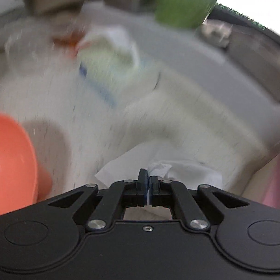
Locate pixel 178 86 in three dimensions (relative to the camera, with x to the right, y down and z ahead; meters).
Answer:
(0.063, -0.088, 0.269)

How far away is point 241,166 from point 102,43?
0.29 metres

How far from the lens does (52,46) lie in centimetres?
33.8

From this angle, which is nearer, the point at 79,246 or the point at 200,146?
the point at 79,246

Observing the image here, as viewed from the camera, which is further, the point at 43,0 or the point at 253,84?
the point at 43,0

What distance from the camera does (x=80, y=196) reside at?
0.07 metres

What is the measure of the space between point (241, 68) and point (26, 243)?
0.27 metres

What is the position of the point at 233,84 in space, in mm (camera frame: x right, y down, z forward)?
(129, -76, 205)

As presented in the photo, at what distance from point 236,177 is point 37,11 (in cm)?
58.7

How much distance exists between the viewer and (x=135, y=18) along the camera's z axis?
271 mm

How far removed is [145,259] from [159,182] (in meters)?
0.07

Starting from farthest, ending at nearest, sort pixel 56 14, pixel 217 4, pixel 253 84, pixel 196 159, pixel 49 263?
pixel 56 14 → pixel 217 4 → pixel 196 159 → pixel 253 84 → pixel 49 263

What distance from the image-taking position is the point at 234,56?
194 millimetres

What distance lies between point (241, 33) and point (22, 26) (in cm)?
52.3

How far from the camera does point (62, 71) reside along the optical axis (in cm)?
31.4

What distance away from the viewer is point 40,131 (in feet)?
0.76

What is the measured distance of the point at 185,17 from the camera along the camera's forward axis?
23.6cm

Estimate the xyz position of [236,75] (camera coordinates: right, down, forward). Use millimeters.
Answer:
(129, -86, 196)

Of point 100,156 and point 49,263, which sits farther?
point 100,156

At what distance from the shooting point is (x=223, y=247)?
1.66 inches

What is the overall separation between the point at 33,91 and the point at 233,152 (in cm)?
37.2

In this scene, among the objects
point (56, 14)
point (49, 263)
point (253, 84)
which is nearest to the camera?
point (49, 263)

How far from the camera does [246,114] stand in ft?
0.69
